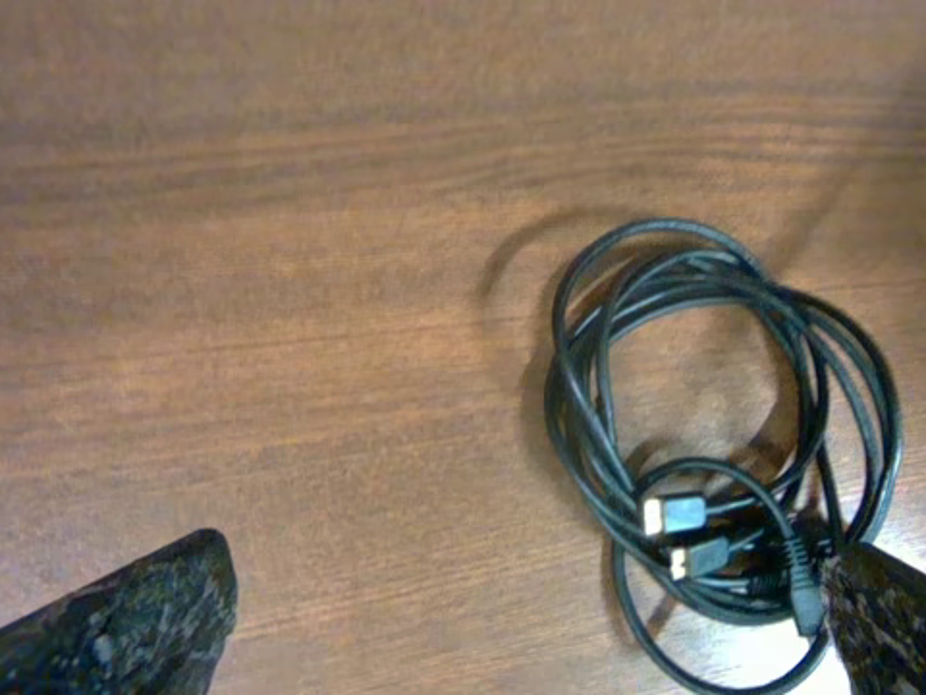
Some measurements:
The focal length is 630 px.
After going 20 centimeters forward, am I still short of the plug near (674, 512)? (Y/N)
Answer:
N
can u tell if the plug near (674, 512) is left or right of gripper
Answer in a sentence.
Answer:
Measured against the claw, the plug near (674, 512) lies right.
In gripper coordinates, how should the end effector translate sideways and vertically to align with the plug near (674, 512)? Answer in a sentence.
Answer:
To line the gripper up with the plug near (674, 512) in its own frame, it should move 5.2 centimeters right and 9.7 centimeters down.
